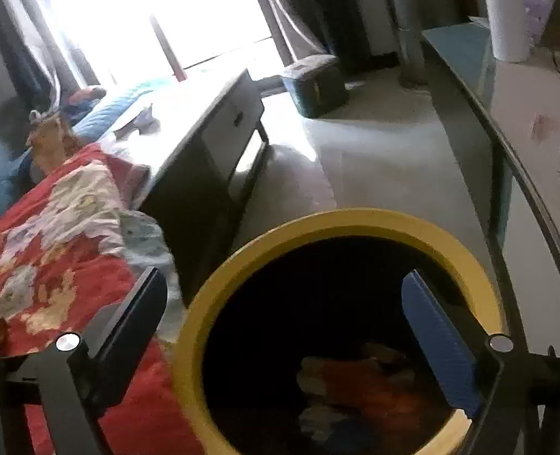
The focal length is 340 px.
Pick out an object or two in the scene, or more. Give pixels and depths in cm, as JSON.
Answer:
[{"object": "yellow bin", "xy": [474, 268], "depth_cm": 23.5}]

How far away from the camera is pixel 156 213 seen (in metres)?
0.79

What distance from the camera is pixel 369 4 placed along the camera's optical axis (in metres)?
1.50

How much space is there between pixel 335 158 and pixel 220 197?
51.1 cm

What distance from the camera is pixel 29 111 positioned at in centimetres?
205.1

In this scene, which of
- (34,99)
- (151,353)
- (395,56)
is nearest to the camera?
(151,353)

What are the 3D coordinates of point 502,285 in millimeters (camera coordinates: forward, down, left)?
(620, 143, -485)

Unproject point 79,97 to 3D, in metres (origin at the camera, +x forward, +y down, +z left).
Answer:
(2.084, -0.930, 1.533)

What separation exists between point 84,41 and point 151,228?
260.6cm

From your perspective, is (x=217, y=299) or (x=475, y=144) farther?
(x=475, y=144)

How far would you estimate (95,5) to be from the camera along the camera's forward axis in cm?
187.4

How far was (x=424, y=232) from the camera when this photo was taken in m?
0.28

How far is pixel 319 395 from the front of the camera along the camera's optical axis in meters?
0.41

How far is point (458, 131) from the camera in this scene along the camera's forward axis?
76.2 cm

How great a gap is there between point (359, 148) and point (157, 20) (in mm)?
1722

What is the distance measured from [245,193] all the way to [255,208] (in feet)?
0.24

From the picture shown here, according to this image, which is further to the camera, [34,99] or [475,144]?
[34,99]

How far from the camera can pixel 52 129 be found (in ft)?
2.92
